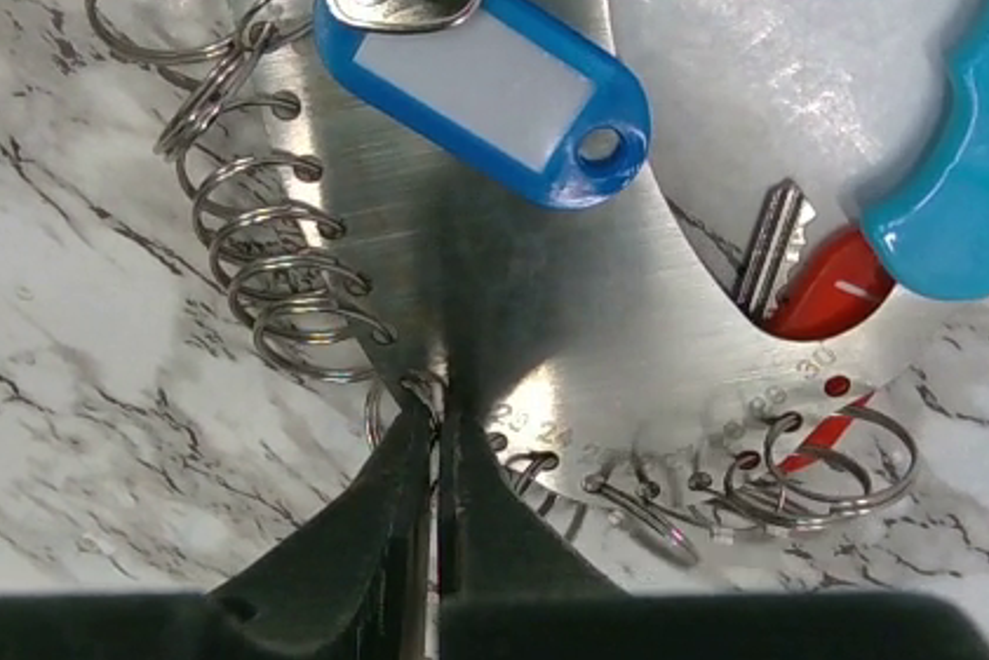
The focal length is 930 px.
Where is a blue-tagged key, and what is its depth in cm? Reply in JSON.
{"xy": [508, 90], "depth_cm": 12.5}
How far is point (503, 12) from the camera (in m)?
0.121
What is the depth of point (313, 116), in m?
0.132
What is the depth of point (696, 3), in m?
0.126
